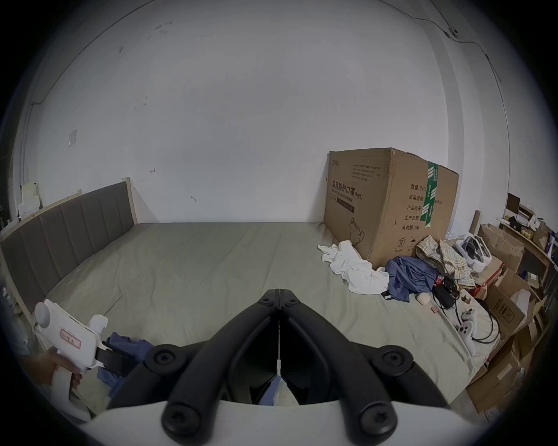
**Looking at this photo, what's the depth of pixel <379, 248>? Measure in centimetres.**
57.0 cm.

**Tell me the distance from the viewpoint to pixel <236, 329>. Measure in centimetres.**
6.5 cm.

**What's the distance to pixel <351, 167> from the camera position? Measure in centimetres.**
72.8 cm.

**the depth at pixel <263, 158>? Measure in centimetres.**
100.1 cm.

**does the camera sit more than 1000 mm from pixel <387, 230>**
No.

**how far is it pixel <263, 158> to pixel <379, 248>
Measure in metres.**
0.836 m.

